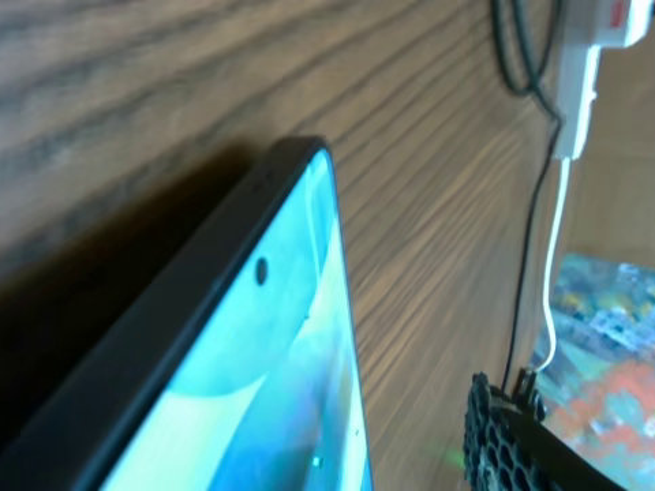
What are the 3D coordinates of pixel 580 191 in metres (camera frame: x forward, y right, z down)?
(0.792, 0.478, -0.102)

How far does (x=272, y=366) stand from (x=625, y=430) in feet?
4.184

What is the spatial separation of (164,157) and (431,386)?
0.604 feet

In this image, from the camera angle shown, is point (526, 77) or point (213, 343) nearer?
point (213, 343)

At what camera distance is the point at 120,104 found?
0.065 meters

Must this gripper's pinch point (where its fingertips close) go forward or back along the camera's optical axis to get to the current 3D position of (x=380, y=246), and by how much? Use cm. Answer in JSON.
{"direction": "forward", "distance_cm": 4.4}

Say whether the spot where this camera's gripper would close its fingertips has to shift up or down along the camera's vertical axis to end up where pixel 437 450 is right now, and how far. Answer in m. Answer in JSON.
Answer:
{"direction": "down", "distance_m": 0.086}

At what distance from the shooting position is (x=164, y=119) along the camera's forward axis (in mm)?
70

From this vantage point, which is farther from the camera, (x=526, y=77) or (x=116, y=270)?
(x=526, y=77)

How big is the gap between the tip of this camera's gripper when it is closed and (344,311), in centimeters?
2.0

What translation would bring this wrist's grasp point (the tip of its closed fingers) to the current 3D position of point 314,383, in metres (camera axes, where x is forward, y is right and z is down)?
(-0.010, -0.011, -0.007)

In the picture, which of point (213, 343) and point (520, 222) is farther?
point (520, 222)

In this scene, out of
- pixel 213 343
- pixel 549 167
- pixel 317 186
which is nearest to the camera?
pixel 213 343

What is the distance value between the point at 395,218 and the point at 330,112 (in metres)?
0.051

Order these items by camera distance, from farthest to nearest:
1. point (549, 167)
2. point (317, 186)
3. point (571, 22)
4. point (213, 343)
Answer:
point (549, 167)
point (571, 22)
point (317, 186)
point (213, 343)

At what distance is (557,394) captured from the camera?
107.8cm

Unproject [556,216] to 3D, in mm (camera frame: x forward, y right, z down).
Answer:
(455, 246, -32)

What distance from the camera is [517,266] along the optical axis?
36.6 centimetres

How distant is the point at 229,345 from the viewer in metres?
0.054

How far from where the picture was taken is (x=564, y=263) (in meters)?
0.890

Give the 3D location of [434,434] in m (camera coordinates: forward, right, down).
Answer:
(0.239, 0.059, 0.104)

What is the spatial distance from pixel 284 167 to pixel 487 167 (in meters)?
0.182

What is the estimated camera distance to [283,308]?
0.068 meters

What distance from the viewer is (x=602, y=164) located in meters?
0.747

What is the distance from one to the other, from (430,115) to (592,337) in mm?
1001

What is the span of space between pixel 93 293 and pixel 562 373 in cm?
118.8

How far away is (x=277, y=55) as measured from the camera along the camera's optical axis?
87mm
